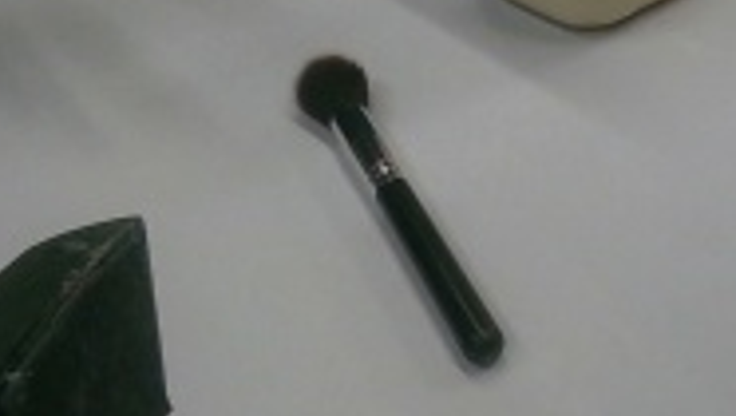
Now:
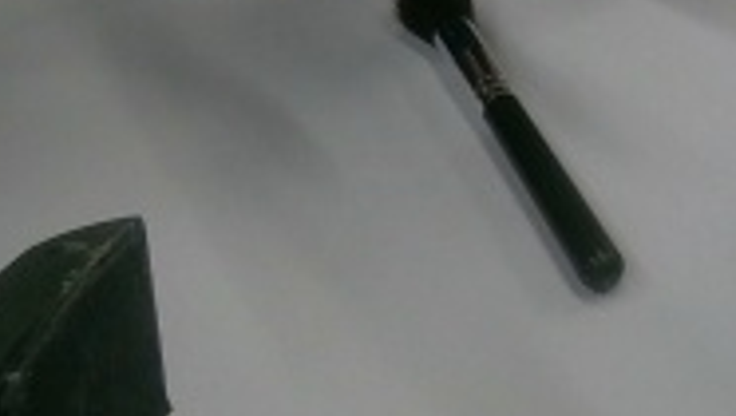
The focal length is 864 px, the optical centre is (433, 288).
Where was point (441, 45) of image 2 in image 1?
[337, 130]
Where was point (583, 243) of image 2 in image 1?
[466, 321]
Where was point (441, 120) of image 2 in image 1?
[337, 202]
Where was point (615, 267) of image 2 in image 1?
[496, 343]
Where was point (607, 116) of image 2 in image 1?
[492, 198]
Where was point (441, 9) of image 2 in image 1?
[338, 96]
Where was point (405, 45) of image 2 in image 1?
[303, 129]
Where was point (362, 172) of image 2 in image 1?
[260, 253]
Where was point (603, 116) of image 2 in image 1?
[489, 198]
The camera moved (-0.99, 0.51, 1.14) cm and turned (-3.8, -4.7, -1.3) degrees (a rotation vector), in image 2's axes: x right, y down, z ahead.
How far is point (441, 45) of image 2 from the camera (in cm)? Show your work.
Same point in image 1: (337, 130)
Lens distortion: small
Corrected for the turn = (337, 130) rotated by (3.8, 4.7, 1.3) degrees = (412, 70)
Disparity in x = 412 − 441 = -29 px
Pixels from centre = 412 − 433 = -21 px
Depth = (focal length × move right − pixels from centre × move ahead) ÷ disparity = (864 × (-0.99) − (-21) × 1.14) ÷ (-29) = (-855.36 − (-23.94)) ÷ (-29) = -831.42 ÷ (-29) = 28.7 cm
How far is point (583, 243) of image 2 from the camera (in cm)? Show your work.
Same point in image 1: (466, 321)
Lens distortion: small
Corrected for the turn = (466, 321) rotated by (3.8, 4.7, 1.3) degrees = (537, 265)
Disparity in x = 537 − 583 = -46 px
Pixels from centre = 537 − 433 = 104 px
Depth = (focal length × move right − pixels from centre × move ahead) ÷ disparity = (864 × (-0.99) − 104 × 1.14) ÷ (-46) = (-855.36 − 118.56) ÷ (-46) = -973.92 ÷ (-46) = 21.2 cm
